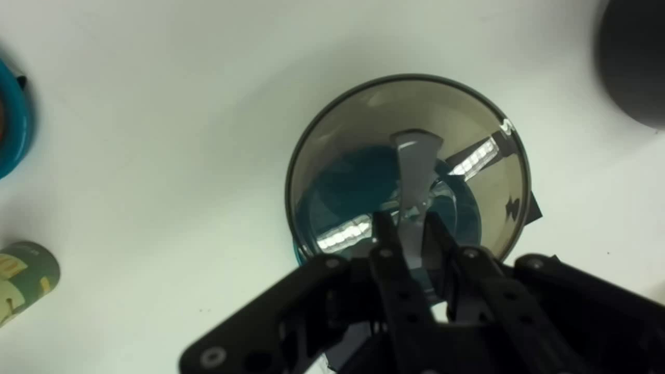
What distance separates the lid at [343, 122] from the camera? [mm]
177 millimetres

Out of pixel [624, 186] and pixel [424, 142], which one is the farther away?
pixel [624, 186]

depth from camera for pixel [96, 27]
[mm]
227 millimetres

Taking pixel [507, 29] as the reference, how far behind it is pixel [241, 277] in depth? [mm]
53 millimetres

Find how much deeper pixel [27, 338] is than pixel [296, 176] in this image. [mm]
111 millimetres

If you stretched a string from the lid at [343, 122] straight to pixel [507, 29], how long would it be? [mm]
122 millimetres

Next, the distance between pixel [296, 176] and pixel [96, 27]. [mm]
158 millimetres

